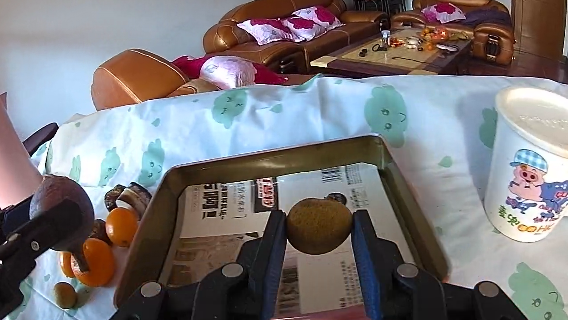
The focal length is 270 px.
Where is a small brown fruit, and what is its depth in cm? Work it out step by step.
Location: (319, 226)
Opposite edges: (314, 197), (325, 253)
Span in pixels = √((325 - 314)² + (253 - 197)²) = 57 px
Physical span ≈ 2.5 cm
Depth = focal length × physical span / span in pixels = 270 × 2.5 / 57 = 11.8 cm
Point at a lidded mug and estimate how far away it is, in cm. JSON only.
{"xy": [546, 170], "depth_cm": 12.3}
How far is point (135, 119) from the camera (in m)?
0.329
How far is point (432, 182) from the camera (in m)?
0.237
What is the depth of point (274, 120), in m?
0.285
